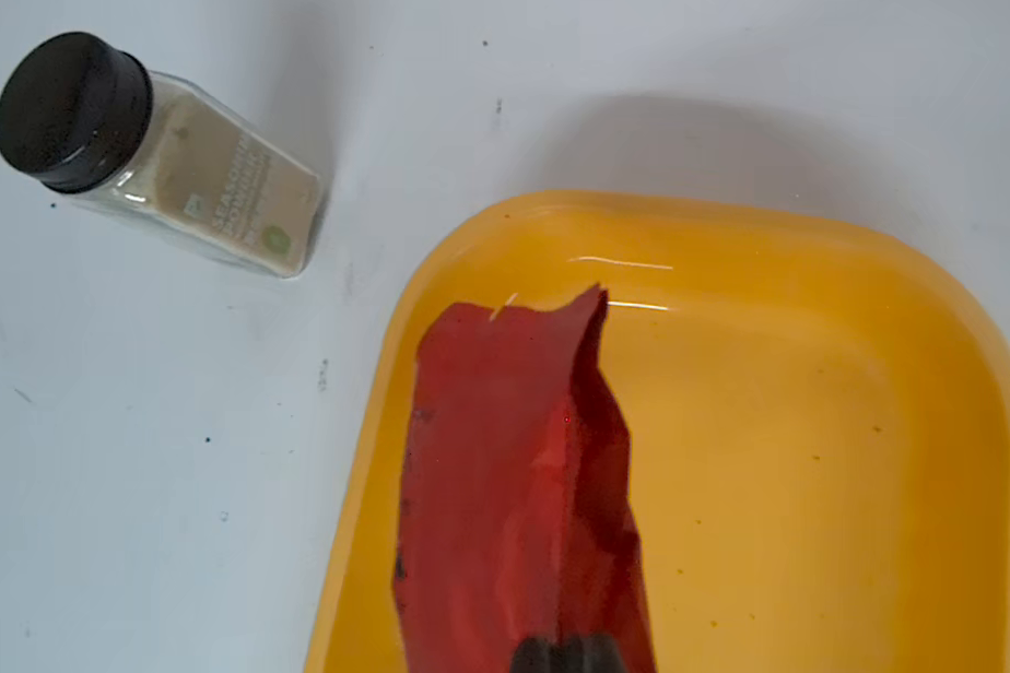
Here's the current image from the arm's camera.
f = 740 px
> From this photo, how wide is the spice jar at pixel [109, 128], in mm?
Somewhere near 42 millimeters.
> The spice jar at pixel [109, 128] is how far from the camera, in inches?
The spice jar at pixel [109, 128] sits about 8 inches away.
